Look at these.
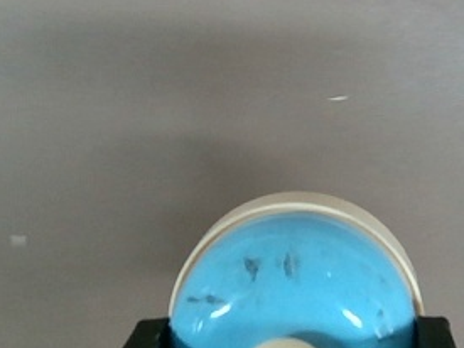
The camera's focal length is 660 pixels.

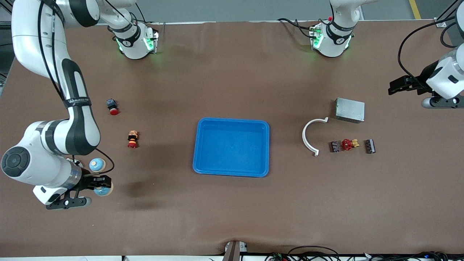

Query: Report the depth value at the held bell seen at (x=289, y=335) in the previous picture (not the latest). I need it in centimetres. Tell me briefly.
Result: It's about 13.5 cm away.
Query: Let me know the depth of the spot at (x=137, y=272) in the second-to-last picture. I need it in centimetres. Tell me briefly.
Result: About 32.6 cm from the camera.
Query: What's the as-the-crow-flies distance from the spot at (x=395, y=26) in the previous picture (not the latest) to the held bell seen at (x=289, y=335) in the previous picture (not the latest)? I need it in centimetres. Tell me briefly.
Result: I'd say 19.0 cm.
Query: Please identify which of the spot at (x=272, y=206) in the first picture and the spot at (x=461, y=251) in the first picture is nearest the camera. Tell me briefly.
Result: The spot at (x=272, y=206) in the first picture, by the look of it.
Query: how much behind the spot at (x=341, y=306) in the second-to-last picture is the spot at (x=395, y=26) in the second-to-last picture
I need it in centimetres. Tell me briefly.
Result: The gap is 14.9 cm.
